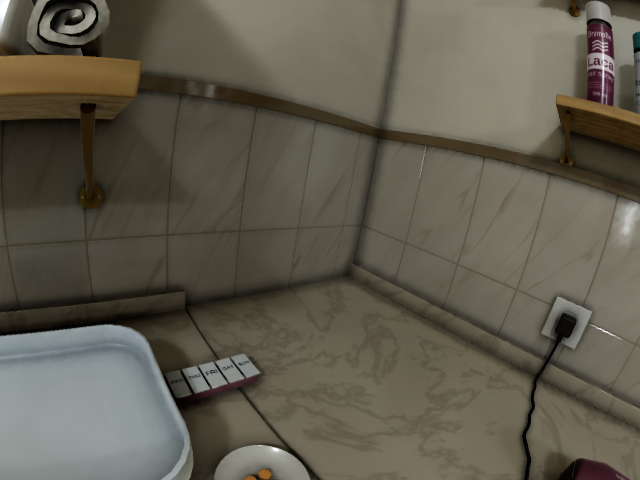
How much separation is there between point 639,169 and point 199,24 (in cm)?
80.8

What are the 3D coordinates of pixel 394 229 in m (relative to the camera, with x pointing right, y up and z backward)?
(0.188, 0.026, -0.746)

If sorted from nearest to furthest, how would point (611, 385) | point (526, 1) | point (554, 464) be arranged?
point (554, 464) < point (611, 385) < point (526, 1)

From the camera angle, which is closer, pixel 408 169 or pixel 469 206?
pixel 469 206

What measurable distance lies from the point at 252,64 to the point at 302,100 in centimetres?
13.4

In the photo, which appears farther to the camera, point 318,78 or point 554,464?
point 318,78

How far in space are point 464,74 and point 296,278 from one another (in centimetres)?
62.8

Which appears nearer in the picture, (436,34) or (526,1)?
(526,1)

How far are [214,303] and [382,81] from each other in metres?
0.669

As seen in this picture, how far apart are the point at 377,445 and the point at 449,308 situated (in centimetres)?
40.7

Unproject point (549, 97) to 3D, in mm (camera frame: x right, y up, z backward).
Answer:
(452, 280, -429)

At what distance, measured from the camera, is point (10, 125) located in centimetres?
24.7

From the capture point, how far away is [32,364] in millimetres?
238

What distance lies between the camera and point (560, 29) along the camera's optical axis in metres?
0.370

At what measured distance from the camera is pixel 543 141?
0.455 metres

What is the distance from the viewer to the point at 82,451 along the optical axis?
175 millimetres

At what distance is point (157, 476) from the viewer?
0.187m

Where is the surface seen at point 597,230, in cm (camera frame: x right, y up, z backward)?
(50.8, 1.7, -38.9)

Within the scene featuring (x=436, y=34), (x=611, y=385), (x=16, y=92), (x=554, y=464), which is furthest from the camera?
(x=436, y=34)

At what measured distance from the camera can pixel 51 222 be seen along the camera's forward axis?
338 mm

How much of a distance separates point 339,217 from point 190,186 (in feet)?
1.270

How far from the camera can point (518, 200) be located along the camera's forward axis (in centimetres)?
51.0

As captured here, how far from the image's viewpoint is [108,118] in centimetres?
33.1
